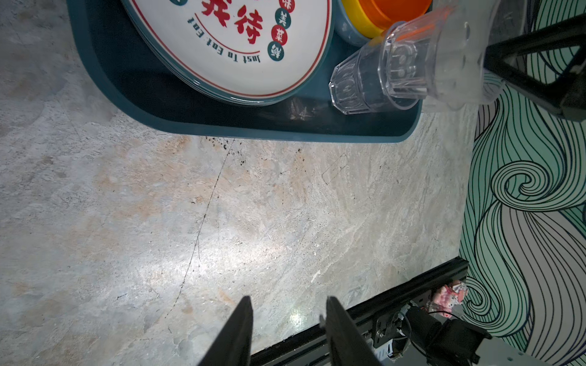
What distance separates pixel (508, 228) from pixel (427, 127)?
A. 186 millimeters
B. 541 millimeters
C. 379 millimeters
D. 266 millimeters
C.

How far from the camera would you say pixel (518, 152) is?
A. 151 millimeters
B. 278 millimeters
C. 513 millimeters
C.

closer one? pixel (67, 193) / pixel (508, 228)
A. pixel (67, 193)
B. pixel (508, 228)
A.

Say which is nearer to the lens: pixel (165, 314) or pixel (427, 127).
A. pixel (165, 314)
B. pixel (427, 127)
A.

depth of pixel (416, 285)
A. 317 millimeters
B. 744 millimeters
C. 485 millimeters
D. 1139 millimeters
C.

depth from camera for pixel (142, 110)
A. 259 millimeters
B. 494 millimeters
C. 136 millimeters
C.

What distance is there between pixel (142, 110) and pixel (518, 152)?
A. 413 millimeters
B. 221 millimeters
C. 771 millimeters
C.

